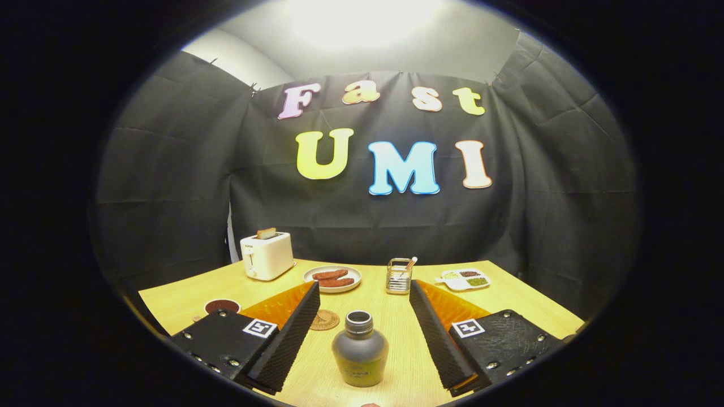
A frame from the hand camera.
Based on this photo, what's the distance between the spot at (459, 91) and the spot at (485, 171) in centimetres? Leave out the unit.
61.8
How far is the spot at (474, 237) from me, looking through this camera in centimetres? Leave out the unit.
73.2
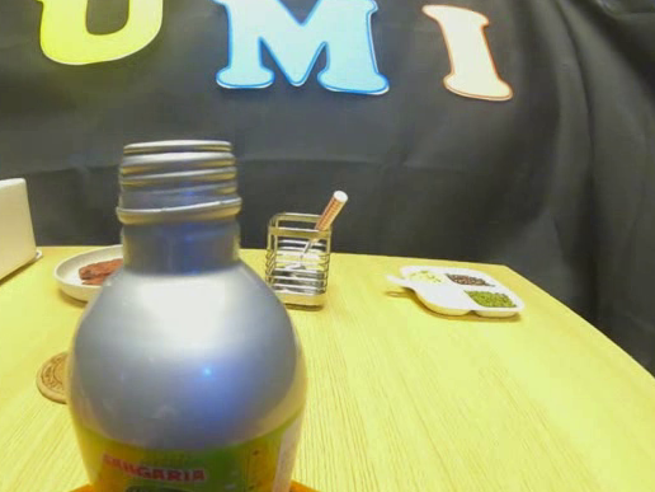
Based on this photo, what's the distance between the white divided dish @ (460, 291) and the silver metal bottle @ (187, 357) in centimetres? Leave out the unit.
47.7
How far is the plate @ (86, 272) from me, looking through this camera in centimetres? Leave out the unit.
47.0
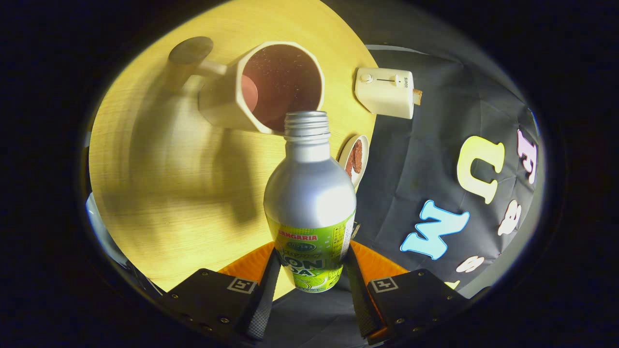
Based on this photo, what's the distance between the spot at (252, 105) and the small cream toaster @ (385, 93) in centimetres? Leave out the unit.
32.3
How far is the small cream toaster @ (385, 93) from me, looking through this camera in centimetres? Leave out the unit.
30.8
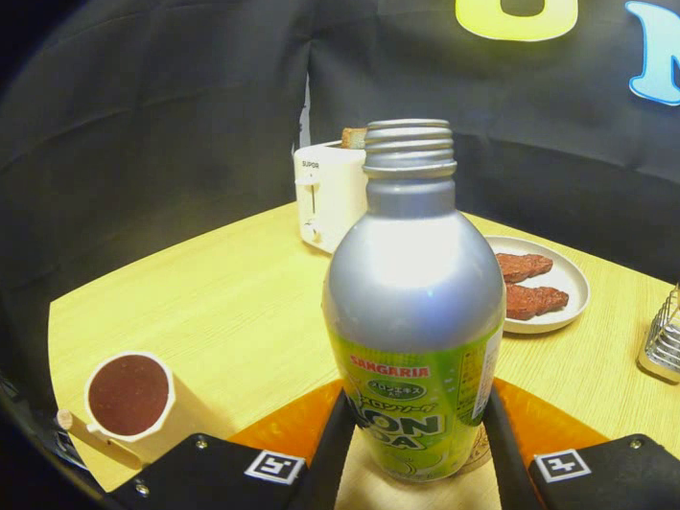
Based on this photo, what's the distance between the toaster @ (329, 193) and the bottle @ (413, 307) in centimetres? Leave out the unit.
34.4
How far is the orange coaster @ (292, 427) from me, looking through this camera in centimetres? Leave out the unit.
10.1
